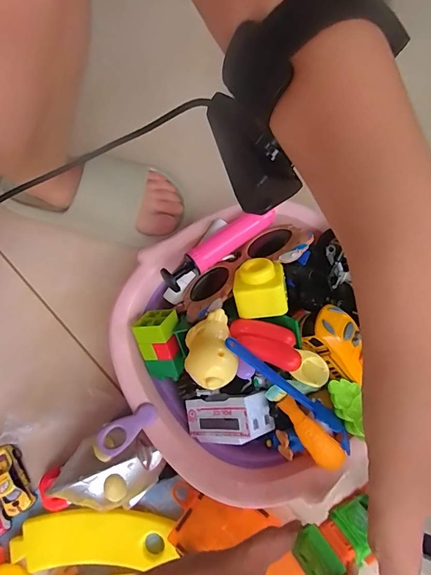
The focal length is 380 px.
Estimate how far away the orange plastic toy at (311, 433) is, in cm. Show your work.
Opposite edges: (283, 398), (339, 468)
Real size ≈ 7.4 cm
Size in the image = √((339 - 283)² + (468 - 398)²) = 90 px
Depth = focal length × real size / size in the image = 380 × 7.4 / 90 = 31.2 cm
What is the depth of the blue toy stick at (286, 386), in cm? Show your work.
Opposite edges: (230, 336), (349, 442)
Real size ≈ 13.3 cm
Size in the image = √((349 - 230)² + (442 - 336)²) = 159 px
Depth = focal length × real size / size in the image = 380 × 13.3 / 159 = 31.8 cm
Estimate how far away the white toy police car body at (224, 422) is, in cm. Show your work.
Opposite edges: (187, 422), (273, 418)
Real size ≈ 7.7 cm
Size in the image = √((273 - 187)² + (422 - 418)²) = 86 px
Depth = focal length × real size / size in the image = 380 × 7.7 / 86 = 34.0 cm
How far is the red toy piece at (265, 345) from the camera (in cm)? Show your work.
Opposite edges: (230, 325), (301, 358)
Real size ≈ 6.8 cm
Size in the image = √((301 - 230)² + (358 - 325)²) = 78 px
Depth = focal length × real size / size in the image = 380 × 6.8 / 78 = 33.1 cm
